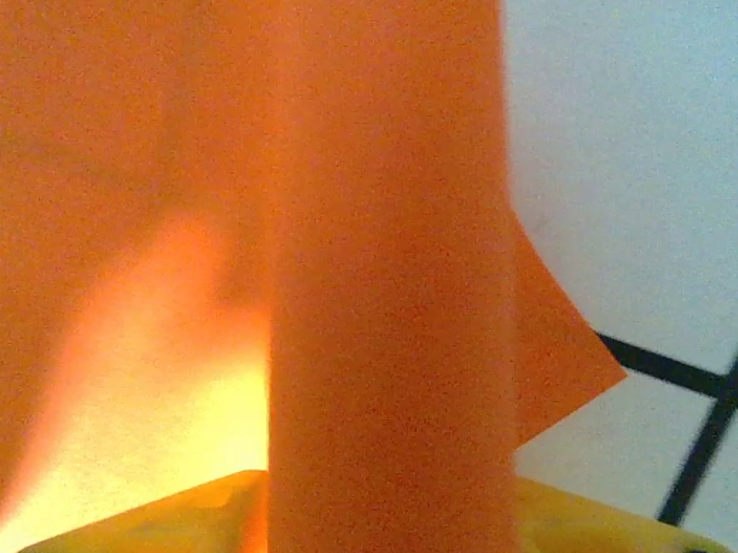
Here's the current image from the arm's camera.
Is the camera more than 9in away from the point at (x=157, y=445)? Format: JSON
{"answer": false}
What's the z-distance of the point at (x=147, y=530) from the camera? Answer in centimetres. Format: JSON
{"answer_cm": 6.9}
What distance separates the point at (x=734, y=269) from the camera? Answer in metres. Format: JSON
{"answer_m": 0.086}
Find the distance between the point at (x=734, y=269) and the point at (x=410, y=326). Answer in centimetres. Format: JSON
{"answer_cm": 5.3}
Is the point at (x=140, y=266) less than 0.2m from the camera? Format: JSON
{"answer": true}
